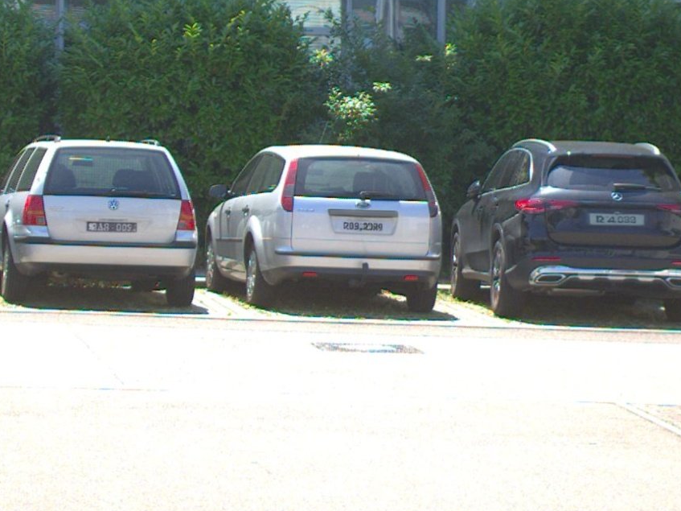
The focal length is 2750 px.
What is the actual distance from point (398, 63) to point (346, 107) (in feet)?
2.64

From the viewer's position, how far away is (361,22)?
31.1 meters

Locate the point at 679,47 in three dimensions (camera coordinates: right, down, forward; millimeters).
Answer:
(3813, -2315, 30945)

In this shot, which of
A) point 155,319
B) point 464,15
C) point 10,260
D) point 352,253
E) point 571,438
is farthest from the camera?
point 464,15

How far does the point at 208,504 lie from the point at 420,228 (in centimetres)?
1321

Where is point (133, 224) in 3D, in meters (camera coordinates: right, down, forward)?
(-1.80, -0.26, 24.00)

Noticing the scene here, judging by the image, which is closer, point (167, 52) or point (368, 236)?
point (368, 236)

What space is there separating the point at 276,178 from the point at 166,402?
35.4 ft

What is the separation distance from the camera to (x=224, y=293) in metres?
26.9

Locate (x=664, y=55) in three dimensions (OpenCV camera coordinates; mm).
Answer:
(3641, -2226, 30971)

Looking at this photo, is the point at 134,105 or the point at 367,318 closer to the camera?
the point at 367,318

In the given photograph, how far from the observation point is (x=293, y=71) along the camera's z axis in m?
30.3

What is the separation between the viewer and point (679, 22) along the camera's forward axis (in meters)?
31.0

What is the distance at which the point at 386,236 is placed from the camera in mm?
24624

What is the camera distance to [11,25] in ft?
101

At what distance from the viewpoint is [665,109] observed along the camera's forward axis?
30708 millimetres

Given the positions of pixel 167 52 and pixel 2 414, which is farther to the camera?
pixel 167 52

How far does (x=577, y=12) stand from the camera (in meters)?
30.7

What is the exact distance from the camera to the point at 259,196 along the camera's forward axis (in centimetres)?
2711

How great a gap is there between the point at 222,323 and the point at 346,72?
27.5 feet

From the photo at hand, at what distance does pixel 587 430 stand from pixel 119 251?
369 inches

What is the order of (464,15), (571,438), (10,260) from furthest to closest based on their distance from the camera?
(464,15) → (10,260) → (571,438)

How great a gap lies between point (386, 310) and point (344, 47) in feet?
18.5
